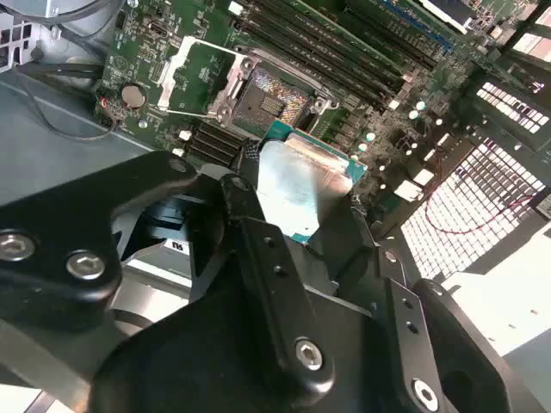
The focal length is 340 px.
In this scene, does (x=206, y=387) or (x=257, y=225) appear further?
(x=257, y=225)

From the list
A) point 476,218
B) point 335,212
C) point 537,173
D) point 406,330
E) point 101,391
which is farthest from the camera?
point 476,218

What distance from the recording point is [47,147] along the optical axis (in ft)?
0.875

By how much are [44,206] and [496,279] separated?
0.246 m

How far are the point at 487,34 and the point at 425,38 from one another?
1.79 inches

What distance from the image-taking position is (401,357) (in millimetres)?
72

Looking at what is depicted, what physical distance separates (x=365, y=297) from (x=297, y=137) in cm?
7.3

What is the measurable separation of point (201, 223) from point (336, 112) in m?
0.233

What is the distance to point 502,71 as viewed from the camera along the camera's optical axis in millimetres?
222

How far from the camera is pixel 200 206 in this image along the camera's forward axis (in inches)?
4.23

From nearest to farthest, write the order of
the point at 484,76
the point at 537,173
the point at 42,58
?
the point at 537,173, the point at 484,76, the point at 42,58

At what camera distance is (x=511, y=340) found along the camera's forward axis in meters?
0.476

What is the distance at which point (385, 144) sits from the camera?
327 mm

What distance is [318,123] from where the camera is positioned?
0.316 meters

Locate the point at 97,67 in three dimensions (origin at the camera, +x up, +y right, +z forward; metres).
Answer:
(0.123, -0.158, 0.303)

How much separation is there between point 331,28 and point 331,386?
0.257m

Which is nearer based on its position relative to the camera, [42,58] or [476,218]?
[476,218]

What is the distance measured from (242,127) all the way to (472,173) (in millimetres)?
203

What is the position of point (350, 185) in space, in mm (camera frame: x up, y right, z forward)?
(9, 34, 150)

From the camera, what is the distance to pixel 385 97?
0.289m

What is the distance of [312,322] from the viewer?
0.069 m

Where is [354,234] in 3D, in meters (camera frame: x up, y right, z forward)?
(-0.011, 0.030, 0.129)

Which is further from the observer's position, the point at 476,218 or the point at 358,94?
the point at 358,94
